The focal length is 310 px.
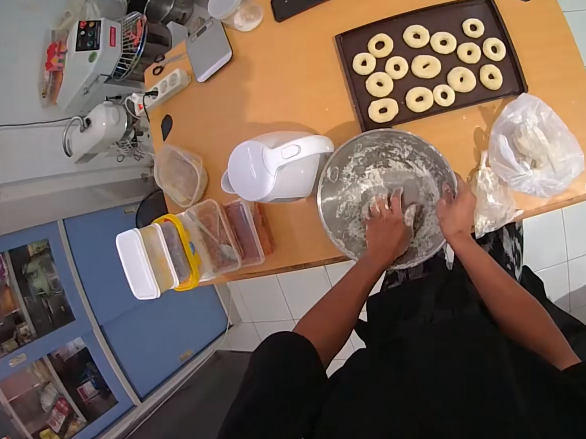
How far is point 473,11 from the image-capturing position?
46.3cm

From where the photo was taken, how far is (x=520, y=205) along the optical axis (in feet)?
1.664

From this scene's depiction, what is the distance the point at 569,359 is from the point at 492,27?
2.076 ft

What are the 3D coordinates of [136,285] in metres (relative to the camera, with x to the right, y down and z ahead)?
(-0.362, 0.150, 0.625)

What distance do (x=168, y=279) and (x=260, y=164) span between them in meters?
0.361

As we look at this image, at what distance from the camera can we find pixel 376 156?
0.612 metres

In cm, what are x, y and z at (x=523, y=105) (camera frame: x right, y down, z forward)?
(44.7, -22.8, 45.4)

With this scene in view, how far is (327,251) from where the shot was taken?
2.456 ft

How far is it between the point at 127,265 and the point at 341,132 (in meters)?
0.573

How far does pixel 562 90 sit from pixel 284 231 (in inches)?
28.74

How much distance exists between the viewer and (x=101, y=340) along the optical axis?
1026 mm

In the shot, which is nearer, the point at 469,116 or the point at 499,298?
the point at 499,298

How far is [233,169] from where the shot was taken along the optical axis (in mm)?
543

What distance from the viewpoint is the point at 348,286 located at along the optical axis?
0.503 metres

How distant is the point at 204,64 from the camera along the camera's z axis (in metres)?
0.752

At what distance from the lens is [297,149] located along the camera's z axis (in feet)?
1.597

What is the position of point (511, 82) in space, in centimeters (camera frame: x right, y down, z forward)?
(42.9, -27.8, 45.9)

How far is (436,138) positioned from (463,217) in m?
0.202

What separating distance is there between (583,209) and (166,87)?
1.719m
